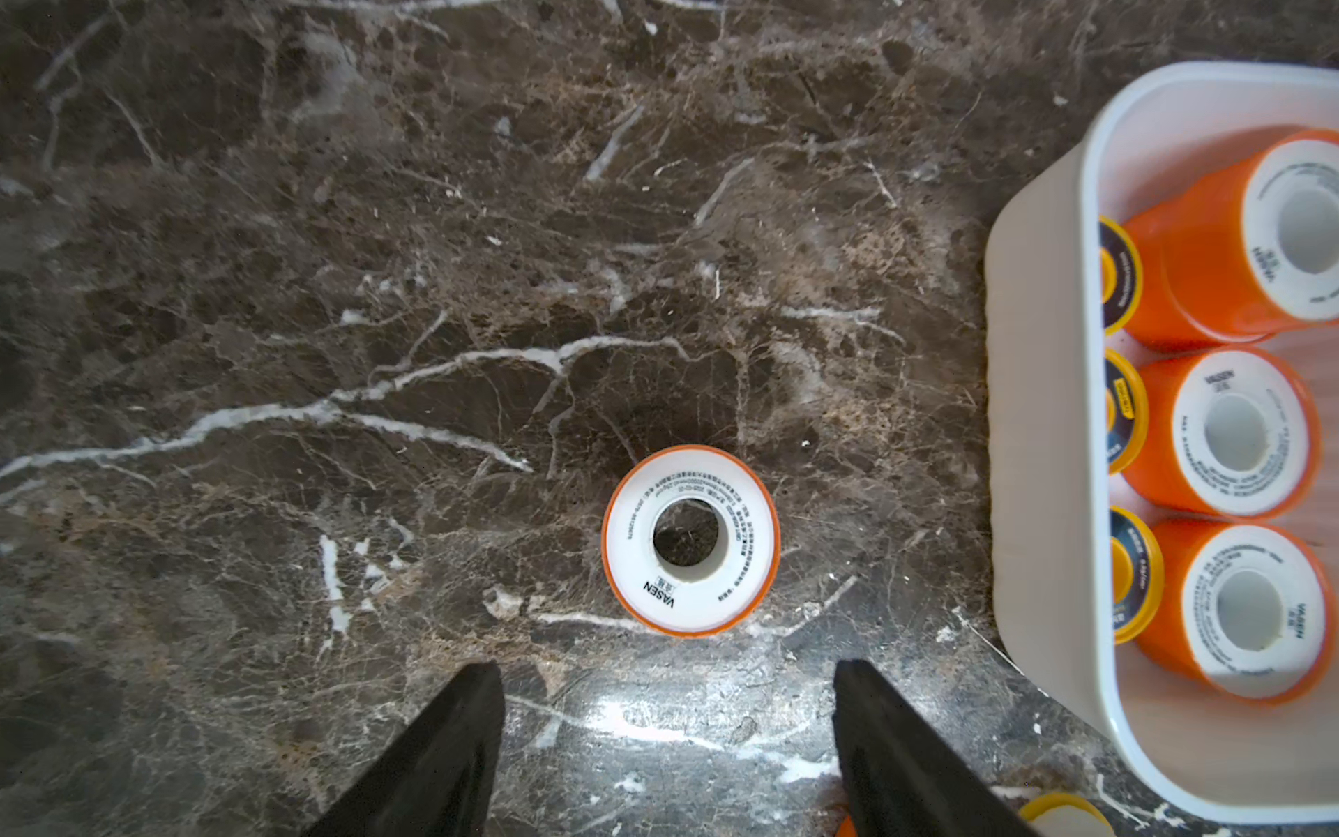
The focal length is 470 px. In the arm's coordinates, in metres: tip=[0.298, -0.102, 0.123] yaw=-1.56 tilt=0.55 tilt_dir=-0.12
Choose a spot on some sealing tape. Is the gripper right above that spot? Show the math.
Sealing tape: pixel (699, 600)
Going straight down, the gripper lands at: (646, 572)
Gap right in the picture ≈ 0.021 m
Gap up in the picture ≈ -0.010 m
Picture right, in the arm's axes = (cos(yaw), sin(yaw)) = (cos(-1.56), sin(-1.56)) = (0.011, -1.000)
Picture up, in the arm's axes = (-sin(yaw), cos(yaw)) = (1.000, 0.011)
Move = gap right * picture right + gap up * picture up = 0.021 * (0.011, -1.000) + (-0.010) * (1.000, 0.011) = (-0.010, -0.021) m
New position = tip + move = (0.298, -0.102) + (-0.010, -0.021) = (0.288, -0.123) m
Distance to move = sqrt((-0.010)^2 + (-0.021)^2) = 0.023 m
Lined up (within 0.02 m)? 0.023 >= 0.02, so no
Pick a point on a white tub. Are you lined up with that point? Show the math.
White tub: pixel (1197, 751)
Going straight down, the gripper lands at: (646, 572)
Gap right in the picture ≈ 0.208 m
Gap up in the picture ≈ -0.061 m
Picture right, in the arm's axes = (cos(yaw), sin(yaw)) = (cos(-1.56), sin(-1.56)) = (0.011, -1.000)
Picture up, in the arm's axes = (-sin(yaw), cos(yaw)) = (1.000, 0.011)
Move = gap right * picture right + gap up * picture up = 0.208 * (0.011, -1.000) + (-0.061) * (1.000, 0.011) = (-0.059, -0.209) m
New position = tip + move = (0.298, -0.102) + (-0.059, -0.209) = (0.239, -0.311) m
Distance to move = sqrt((-0.059)^2 + (-0.209)^2) = 0.217 m
Lined up (within 0.02 m)? 0.217 >= 0.02, so no
